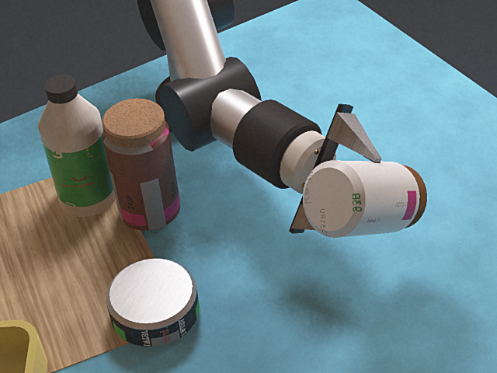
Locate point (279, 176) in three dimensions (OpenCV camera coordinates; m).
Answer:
(0.030, -0.010, 0.853)

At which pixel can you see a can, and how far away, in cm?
[153,302], 83.4 cm

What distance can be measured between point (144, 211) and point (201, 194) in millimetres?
86

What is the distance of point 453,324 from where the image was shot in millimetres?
842

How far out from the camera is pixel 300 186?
0.84m

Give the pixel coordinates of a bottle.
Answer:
(75, 149)

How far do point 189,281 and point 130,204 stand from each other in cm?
11.7

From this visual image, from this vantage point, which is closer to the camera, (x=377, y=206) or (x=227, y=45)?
(x=377, y=206)

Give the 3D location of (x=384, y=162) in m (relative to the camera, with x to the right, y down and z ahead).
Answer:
(0.122, -0.021, 0.814)

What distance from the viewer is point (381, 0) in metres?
2.48

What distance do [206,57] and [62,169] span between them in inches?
7.27

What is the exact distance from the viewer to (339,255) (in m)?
0.91

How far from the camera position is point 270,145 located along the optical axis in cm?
83.7

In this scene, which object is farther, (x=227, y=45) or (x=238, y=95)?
(x=227, y=45)

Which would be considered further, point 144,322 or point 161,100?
point 161,100

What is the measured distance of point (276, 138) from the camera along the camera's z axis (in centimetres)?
83.5

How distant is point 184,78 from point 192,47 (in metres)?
0.03

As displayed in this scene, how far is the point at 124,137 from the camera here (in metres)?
0.86

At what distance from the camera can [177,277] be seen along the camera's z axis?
854 mm
